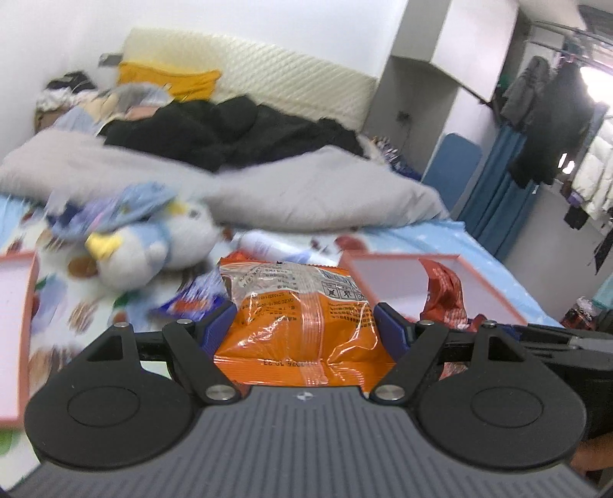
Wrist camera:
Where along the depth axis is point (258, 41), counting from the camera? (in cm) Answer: 154.3
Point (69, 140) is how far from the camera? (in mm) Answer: 625
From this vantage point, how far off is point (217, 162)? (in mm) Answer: 678
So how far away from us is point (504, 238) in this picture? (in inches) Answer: 81.9
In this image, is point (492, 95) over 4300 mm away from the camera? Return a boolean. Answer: false
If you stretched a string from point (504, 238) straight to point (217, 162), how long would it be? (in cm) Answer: 241.8
